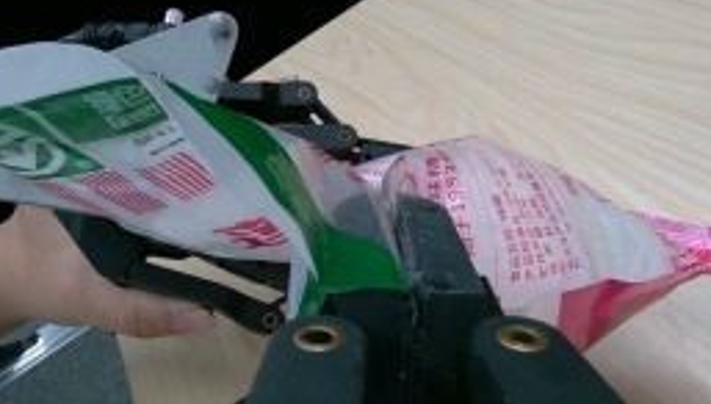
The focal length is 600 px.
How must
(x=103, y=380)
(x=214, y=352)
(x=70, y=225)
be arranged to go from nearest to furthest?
(x=70, y=225), (x=214, y=352), (x=103, y=380)

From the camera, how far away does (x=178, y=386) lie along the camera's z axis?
31.3 centimetres

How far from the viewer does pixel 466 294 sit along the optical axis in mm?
78

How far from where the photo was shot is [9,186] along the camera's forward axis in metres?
0.140

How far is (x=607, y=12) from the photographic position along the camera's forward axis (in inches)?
15.69

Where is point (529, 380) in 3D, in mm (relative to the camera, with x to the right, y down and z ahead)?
(18, 19, 64)

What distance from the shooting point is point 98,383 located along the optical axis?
1.224 m

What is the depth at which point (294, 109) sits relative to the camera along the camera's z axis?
0.747 ft

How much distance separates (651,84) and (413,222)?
28.8cm

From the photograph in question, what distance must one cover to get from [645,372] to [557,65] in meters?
0.211

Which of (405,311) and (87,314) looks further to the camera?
(87,314)

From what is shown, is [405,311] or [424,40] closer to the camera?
[405,311]

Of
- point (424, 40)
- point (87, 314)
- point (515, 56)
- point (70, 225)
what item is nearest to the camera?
point (70, 225)

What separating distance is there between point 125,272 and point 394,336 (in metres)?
0.138

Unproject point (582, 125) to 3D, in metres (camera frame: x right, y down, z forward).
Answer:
(0.125, -0.042, 0.337)

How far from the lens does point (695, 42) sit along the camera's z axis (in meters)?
0.349

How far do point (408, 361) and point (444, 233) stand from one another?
0.078ft

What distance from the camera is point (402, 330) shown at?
0.268 ft

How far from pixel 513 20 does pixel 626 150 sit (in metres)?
0.159

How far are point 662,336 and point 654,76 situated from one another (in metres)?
0.167

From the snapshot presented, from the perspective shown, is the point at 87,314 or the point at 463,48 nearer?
the point at 87,314

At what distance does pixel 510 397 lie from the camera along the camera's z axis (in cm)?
6.2

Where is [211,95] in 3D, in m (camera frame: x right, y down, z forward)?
(-0.039, -0.029, 0.163)
